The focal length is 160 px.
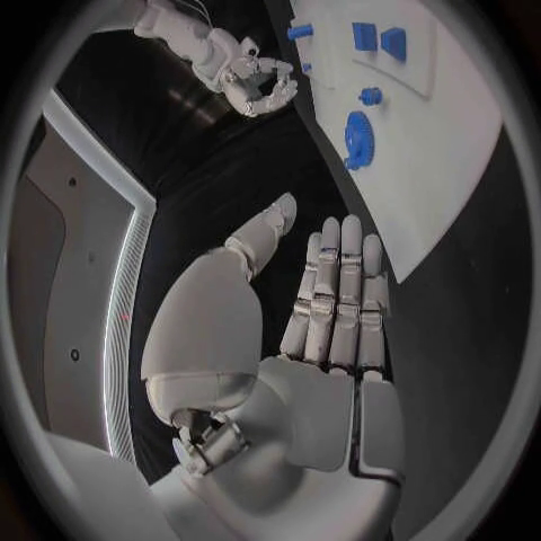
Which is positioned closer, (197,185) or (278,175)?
(278,175)

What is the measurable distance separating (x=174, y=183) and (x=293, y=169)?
1.412 meters

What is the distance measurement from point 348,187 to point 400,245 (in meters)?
0.198

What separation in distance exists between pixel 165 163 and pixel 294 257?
1626 mm

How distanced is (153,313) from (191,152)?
1.261 meters

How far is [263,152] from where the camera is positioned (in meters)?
0.934

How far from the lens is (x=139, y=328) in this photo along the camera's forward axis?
3.173 feet

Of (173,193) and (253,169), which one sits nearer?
(253,169)

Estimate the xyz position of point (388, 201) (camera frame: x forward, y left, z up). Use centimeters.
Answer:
(14.4, -13.7, 6.5)

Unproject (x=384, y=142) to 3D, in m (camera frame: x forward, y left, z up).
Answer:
(0.111, -0.115, 0.105)

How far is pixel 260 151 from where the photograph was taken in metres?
0.947

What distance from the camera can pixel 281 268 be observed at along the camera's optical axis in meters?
0.653

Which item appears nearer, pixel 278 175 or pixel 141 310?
pixel 278 175

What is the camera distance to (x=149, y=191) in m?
1.406

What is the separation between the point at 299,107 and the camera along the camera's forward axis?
18.46 inches

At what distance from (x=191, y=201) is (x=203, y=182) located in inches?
6.46

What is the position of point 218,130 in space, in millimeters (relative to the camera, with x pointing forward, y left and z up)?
(1151, 506, 1040)

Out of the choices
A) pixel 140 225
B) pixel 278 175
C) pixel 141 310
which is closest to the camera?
pixel 278 175

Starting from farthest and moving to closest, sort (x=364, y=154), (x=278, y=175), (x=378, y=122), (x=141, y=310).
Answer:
1. (x=141, y=310)
2. (x=278, y=175)
3. (x=364, y=154)
4. (x=378, y=122)

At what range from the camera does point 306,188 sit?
28.22 inches

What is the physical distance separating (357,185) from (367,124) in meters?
0.102

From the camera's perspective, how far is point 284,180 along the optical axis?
0.782 m

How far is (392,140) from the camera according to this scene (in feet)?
0.323
